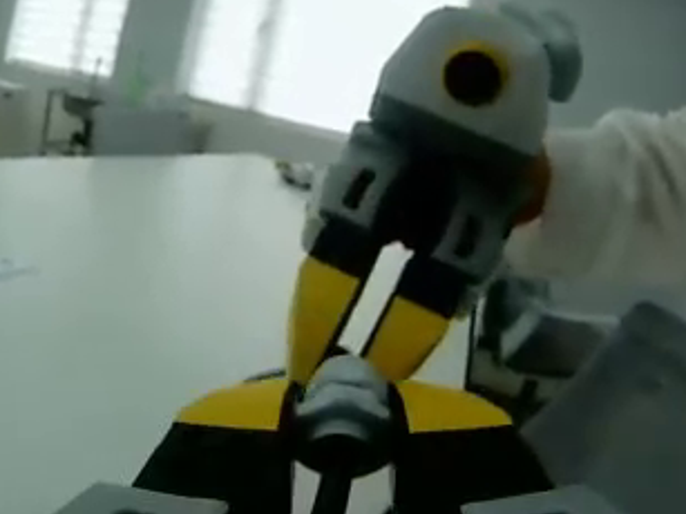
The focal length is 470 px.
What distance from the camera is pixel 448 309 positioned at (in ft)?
0.538

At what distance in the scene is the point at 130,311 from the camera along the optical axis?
1.812 feet

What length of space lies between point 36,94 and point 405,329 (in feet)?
12.408

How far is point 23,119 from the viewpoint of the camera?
2785mm

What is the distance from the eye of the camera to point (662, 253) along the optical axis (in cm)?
29.1

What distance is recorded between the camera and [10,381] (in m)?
0.350

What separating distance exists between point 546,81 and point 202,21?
2.988m

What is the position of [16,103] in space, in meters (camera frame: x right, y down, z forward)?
(-2.358, -0.990, 2.691)

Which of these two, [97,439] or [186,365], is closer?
[97,439]

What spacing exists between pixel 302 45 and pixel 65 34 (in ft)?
6.903

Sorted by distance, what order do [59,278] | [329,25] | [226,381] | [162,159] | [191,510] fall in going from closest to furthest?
[191,510]
[226,381]
[59,278]
[162,159]
[329,25]

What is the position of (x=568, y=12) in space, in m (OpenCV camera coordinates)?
(1.163, -1.189, 1.970)

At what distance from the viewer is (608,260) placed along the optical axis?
291 mm

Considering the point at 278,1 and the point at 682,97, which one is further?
the point at 278,1

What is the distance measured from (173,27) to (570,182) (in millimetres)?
3071

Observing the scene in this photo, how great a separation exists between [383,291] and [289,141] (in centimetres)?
196.1

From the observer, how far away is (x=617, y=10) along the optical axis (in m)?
1.880

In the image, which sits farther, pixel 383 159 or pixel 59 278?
pixel 59 278

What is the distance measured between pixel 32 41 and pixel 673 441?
4.466 meters

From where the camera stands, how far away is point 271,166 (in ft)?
6.713

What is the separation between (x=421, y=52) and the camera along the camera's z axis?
0.601ft

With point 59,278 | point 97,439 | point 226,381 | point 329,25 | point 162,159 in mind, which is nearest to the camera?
point 97,439

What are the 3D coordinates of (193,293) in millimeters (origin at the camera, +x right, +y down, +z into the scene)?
(-213, 57, 657)
